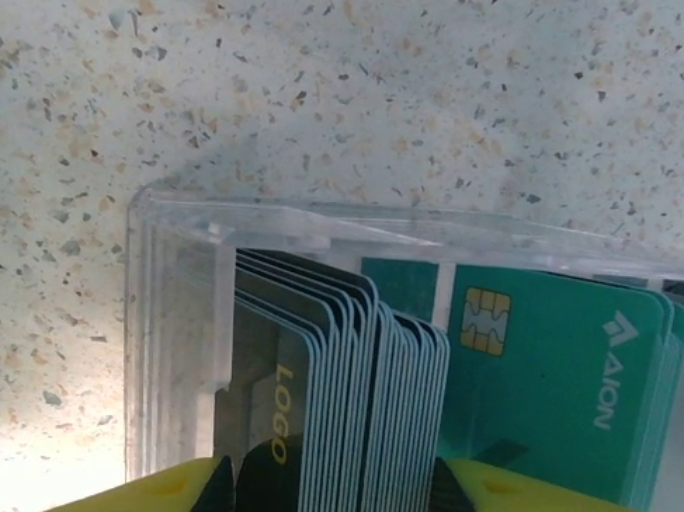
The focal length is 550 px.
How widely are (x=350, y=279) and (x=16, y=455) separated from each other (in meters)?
0.095

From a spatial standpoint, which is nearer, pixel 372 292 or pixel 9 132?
pixel 372 292

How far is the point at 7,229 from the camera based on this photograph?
11.3cm

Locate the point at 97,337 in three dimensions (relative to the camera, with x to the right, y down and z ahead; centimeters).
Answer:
(-5.5, 1.8, 12.1)

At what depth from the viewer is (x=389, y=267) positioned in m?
0.108

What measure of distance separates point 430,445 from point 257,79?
0.084 metres

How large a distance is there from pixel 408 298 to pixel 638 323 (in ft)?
0.128

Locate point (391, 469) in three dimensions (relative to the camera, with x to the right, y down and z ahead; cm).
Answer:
(0.7, 3.2, 8.1)

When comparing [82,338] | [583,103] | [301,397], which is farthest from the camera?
[583,103]

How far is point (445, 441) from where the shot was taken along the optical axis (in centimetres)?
10.2

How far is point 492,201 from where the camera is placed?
0.462ft

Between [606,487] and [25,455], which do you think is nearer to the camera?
[606,487]

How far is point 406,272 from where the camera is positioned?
0.347ft

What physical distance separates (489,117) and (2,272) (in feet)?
0.383

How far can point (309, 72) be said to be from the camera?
124 millimetres

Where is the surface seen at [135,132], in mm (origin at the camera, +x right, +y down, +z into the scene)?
(-44, -26, 116)

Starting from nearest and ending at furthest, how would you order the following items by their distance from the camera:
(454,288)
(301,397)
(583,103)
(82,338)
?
(301,397), (454,288), (82,338), (583,103)

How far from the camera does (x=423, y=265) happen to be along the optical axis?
103mm

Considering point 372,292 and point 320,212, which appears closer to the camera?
point 372,292

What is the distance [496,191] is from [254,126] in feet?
0.204

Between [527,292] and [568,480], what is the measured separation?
0.031 meters

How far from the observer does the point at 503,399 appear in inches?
3.74

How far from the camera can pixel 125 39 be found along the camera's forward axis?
4.45 inches
